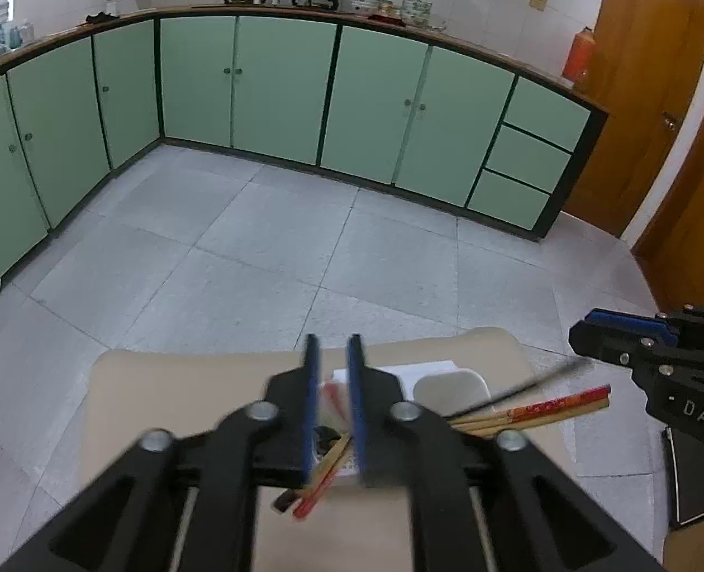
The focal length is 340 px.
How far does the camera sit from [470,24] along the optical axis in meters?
1.32

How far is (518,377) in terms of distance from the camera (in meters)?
0.42

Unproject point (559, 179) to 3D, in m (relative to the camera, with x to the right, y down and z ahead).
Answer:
(0.959, -0.466, 1.310)

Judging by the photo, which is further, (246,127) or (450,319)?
(246,127)

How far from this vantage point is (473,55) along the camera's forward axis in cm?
104.1

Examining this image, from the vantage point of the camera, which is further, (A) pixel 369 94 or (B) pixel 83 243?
(A) pixel 369 94

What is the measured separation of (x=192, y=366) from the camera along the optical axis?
13.83 inches

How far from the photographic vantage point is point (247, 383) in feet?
1.16

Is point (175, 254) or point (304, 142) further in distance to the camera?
point (304, 142)

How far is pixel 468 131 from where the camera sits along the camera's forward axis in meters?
1.28

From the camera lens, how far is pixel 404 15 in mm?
1071

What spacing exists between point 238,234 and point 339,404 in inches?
43.85

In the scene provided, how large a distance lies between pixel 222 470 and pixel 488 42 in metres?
2.00

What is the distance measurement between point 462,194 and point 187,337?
4.228ft

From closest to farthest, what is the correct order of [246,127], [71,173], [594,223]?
[71,173]
[246,127]
[594,223]

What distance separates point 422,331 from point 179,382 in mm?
877

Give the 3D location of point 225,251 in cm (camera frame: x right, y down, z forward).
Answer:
(-45.4, -12.2, 117.1)

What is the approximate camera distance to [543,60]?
52.86 inches

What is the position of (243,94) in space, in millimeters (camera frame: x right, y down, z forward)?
(-494, -880, 1346)

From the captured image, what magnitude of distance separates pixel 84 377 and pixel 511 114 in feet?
5.81

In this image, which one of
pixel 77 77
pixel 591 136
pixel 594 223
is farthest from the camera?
pixel 594 223

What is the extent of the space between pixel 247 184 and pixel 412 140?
0.77 m

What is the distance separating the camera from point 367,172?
60.41 inches
